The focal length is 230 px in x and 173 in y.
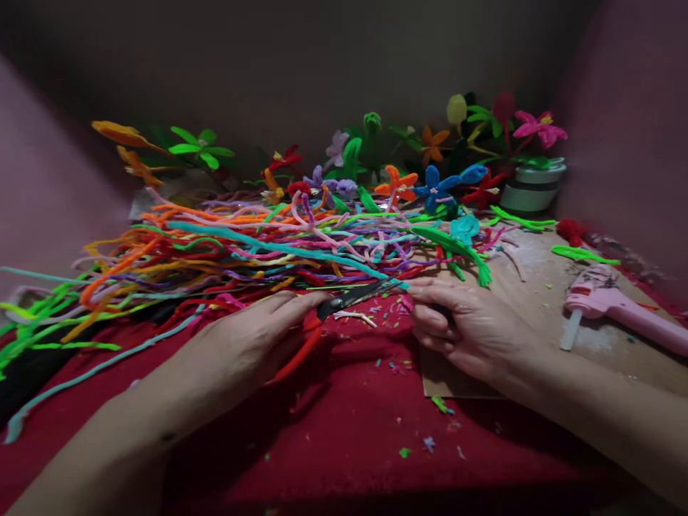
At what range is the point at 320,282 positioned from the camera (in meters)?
0.296

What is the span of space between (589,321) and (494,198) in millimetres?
290

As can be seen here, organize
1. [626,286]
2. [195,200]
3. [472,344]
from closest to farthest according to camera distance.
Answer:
1. [472,344]
2. [626,286]
3. [195,200]

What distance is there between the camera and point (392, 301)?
0.269m

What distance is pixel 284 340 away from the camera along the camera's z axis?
6.92 inches

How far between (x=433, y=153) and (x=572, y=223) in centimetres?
27.6

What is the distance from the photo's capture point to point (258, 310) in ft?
0.599

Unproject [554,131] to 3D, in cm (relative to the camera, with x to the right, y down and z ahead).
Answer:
(29.6, -23.7, 27.9)

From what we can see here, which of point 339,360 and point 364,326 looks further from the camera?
point 364,326

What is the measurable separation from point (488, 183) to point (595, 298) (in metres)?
0.265

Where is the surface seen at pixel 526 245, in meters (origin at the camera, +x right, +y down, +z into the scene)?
(0.267, -0.023, 0.297)

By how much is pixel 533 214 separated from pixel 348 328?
414mm

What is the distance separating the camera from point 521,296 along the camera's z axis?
234mm

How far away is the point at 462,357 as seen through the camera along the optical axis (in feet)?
0.516

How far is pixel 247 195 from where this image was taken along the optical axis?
506 mm

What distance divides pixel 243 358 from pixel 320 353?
103mm

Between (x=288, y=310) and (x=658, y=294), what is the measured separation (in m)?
0.391

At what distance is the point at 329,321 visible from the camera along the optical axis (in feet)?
0.865

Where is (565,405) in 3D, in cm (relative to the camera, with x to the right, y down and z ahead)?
(13.2, 11.8, 11.8)

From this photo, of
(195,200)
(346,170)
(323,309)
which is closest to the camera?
(323,309)

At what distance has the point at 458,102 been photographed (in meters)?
0.310

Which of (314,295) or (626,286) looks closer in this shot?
(314,295)
